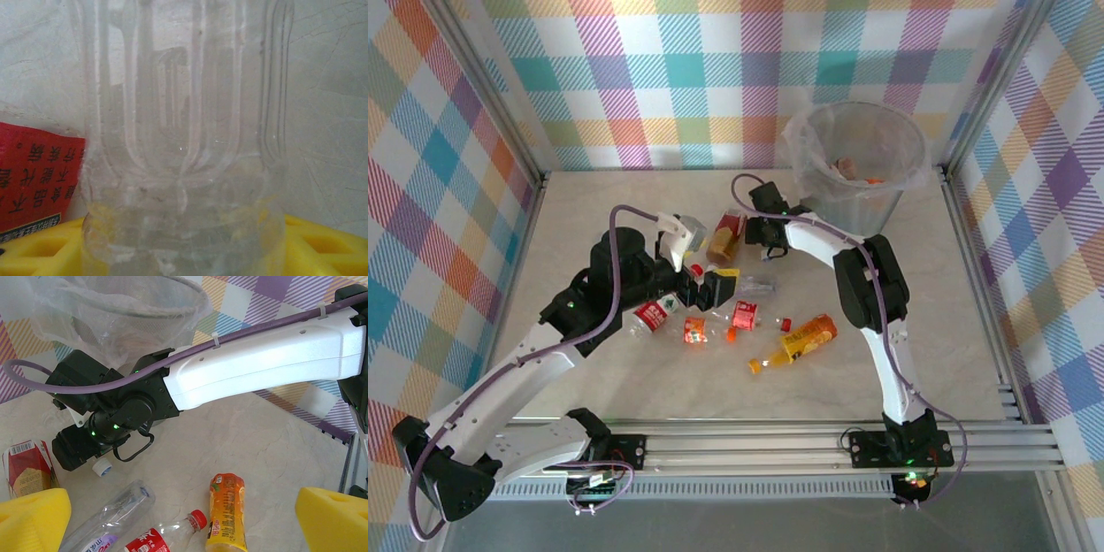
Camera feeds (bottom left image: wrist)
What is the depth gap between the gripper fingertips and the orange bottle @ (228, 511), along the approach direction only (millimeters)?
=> It's 185 millimeters.
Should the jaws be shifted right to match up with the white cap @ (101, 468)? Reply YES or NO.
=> NO
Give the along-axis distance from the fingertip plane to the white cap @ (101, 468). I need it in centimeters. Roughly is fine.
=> 26 centimeters forward.
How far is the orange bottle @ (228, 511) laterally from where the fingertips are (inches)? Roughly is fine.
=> 3 inches to the right, approximately.
